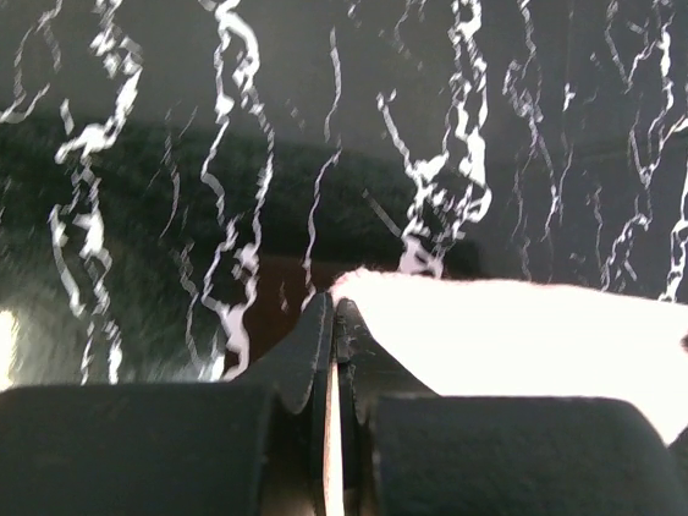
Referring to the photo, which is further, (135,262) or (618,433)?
(135,262)

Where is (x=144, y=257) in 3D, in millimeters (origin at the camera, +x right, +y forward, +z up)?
(-85, 203, 0)

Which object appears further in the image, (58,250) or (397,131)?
(397,131)

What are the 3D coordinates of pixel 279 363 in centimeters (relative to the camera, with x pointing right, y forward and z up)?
(-1.2, 9.0, -2.0)

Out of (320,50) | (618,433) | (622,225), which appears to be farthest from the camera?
(622,225)

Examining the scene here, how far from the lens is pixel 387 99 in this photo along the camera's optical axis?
0.246 metres

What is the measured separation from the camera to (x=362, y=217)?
0.243 meters

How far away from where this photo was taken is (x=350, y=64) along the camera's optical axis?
23.7cm

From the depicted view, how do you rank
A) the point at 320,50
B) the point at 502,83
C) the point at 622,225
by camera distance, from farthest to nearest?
the point at 622,225
the point at 502,83
the point at 320,50

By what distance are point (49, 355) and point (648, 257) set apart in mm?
365

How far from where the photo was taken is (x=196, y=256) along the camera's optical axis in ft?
0.695

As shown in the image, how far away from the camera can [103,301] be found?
197mm

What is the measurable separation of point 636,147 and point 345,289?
0.236 meters

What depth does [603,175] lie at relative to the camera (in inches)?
12.30

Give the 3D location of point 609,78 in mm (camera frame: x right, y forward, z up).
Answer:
(175, 311, 118)

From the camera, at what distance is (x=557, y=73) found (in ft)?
0.960

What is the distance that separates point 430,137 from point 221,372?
0.161m

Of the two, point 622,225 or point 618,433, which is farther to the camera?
point 622,225

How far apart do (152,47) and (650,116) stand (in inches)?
12.73

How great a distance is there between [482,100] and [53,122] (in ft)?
0.706

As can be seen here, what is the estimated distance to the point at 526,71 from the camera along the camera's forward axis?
28.3 cm

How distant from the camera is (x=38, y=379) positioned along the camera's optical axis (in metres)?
0.189

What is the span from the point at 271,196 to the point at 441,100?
110 millimetres
